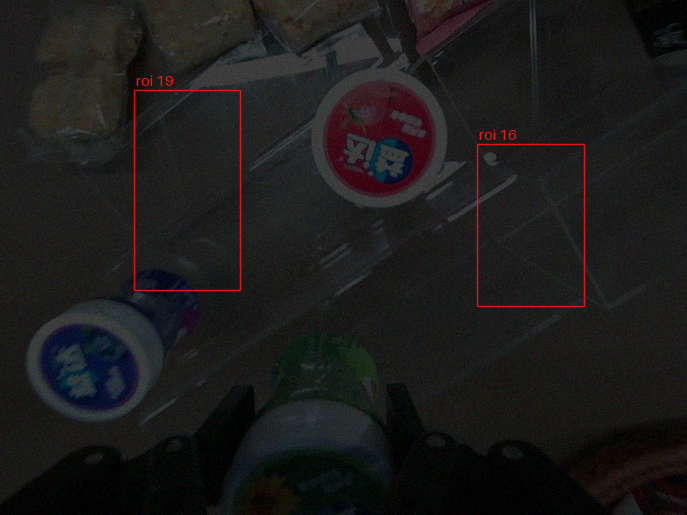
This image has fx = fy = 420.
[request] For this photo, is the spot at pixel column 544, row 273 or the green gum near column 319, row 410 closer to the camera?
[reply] green gum near column 319, row 410
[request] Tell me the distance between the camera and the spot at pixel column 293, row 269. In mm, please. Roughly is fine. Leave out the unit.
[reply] 349
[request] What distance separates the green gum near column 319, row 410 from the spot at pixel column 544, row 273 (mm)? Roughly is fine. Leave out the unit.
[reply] 291
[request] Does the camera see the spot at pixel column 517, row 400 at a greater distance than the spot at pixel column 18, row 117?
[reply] Yes.
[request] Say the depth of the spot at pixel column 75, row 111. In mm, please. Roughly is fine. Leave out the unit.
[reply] 280
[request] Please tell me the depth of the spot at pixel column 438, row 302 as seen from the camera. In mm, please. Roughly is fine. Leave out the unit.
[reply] 358
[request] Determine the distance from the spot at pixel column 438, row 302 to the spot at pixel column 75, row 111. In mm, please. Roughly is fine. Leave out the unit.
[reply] 309
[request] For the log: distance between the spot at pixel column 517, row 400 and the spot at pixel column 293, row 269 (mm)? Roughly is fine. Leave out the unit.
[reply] 238
